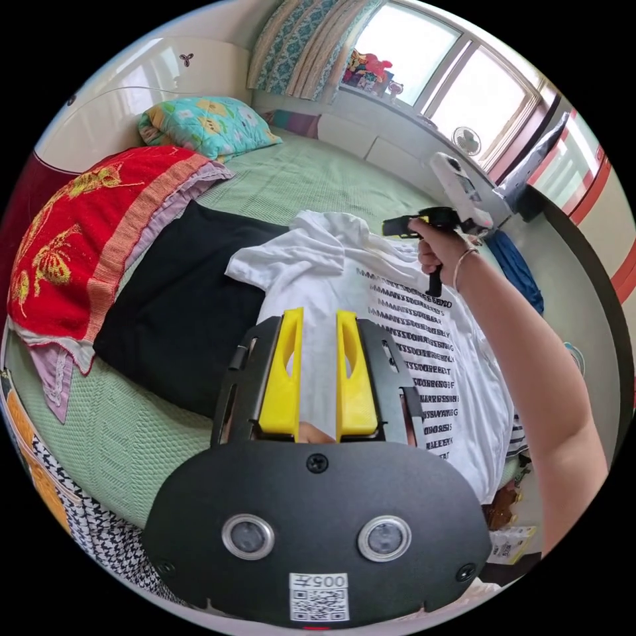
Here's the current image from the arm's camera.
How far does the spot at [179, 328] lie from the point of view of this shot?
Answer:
Approx. 7.4 inches.
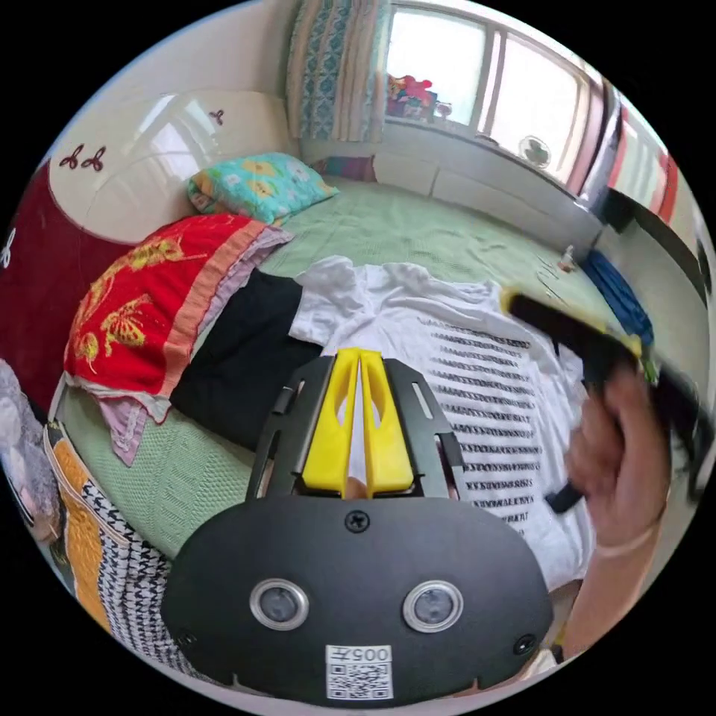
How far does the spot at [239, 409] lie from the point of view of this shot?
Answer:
Approx. 9.9 inches.
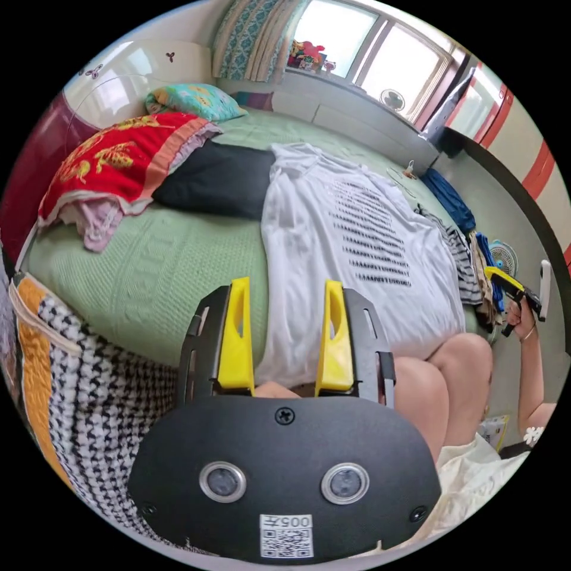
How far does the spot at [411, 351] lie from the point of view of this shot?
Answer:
Approx. 11.1 inches.
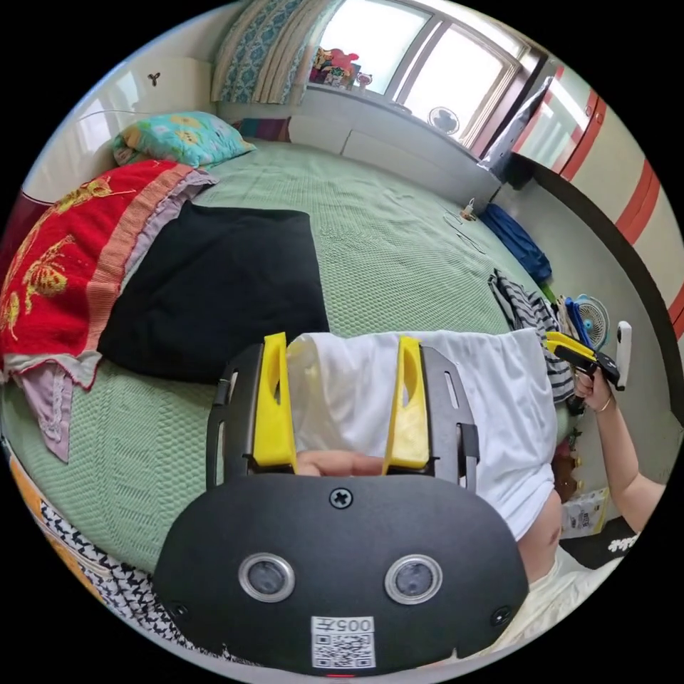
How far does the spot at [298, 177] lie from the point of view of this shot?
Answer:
Approx. 19.6 inches.
